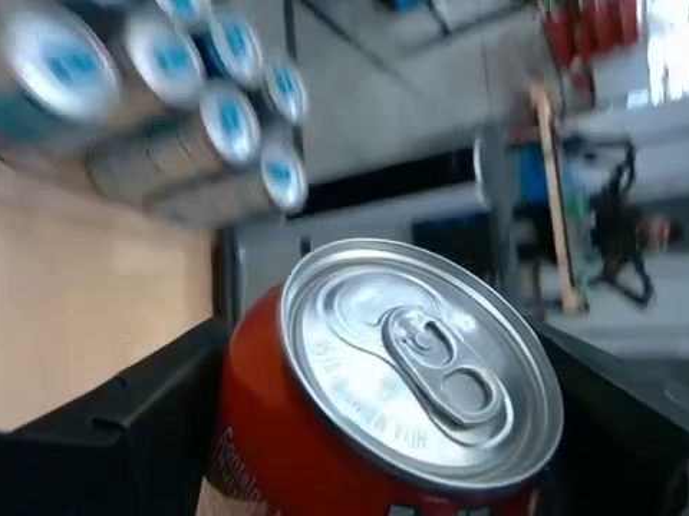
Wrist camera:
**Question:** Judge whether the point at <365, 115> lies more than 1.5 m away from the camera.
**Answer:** yes

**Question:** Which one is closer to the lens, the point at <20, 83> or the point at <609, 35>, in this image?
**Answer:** The nearer to the camera, of the point at <20, 83> and the point at <609, 35>, is the point at <20, 83>.

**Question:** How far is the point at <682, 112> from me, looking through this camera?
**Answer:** The point at <682, 112> appears at a camera distance of 2.93 m.

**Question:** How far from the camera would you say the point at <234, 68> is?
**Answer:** The camera is separated from the point at <234, 68> by 0.32 m.

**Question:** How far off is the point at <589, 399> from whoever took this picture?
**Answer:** The distance from the camera to the point at <589, 399> is 0.08 m.

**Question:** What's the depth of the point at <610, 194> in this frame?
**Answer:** The estimated depth of the point at <610, 194> from the camera is 2.53 m.

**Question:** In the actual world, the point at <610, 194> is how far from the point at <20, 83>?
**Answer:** distance from the point at <610, 194> to the point at <20, 83> is roughly 2.83 m

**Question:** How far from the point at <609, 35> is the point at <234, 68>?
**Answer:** The actual distance between the point at <234, 68> and the point at <609, 35> is close to 2.87 m.

